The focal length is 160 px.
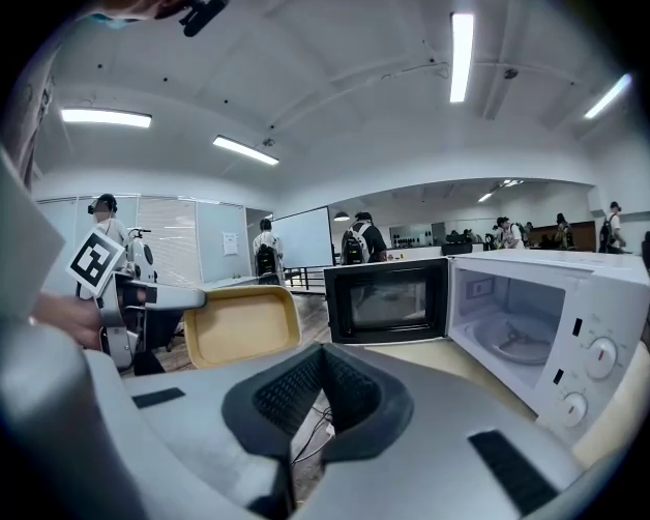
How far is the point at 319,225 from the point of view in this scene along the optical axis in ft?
7.550

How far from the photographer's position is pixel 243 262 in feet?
10.473

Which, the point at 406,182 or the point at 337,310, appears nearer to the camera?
the point at 337,310

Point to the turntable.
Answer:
(518,340)

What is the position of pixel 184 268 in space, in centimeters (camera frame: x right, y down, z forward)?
(-248.2, 13.6, 222.1)

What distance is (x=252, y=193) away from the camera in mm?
3389

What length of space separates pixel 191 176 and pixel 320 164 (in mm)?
2704

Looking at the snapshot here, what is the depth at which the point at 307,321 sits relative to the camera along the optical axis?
7.728 feet

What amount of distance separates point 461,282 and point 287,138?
374.5cm

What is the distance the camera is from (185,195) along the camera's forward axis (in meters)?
2.248

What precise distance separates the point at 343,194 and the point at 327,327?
258.9cm

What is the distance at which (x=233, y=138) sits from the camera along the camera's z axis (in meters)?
2.315

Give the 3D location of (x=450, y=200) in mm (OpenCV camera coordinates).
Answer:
(3103, -1499, 3134)

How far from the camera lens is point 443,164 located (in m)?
2.123

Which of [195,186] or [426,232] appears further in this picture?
[426,232]

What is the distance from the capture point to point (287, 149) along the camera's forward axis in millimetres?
3082

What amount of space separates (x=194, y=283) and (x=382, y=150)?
4306 mm

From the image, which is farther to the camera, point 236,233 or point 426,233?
point 426,233
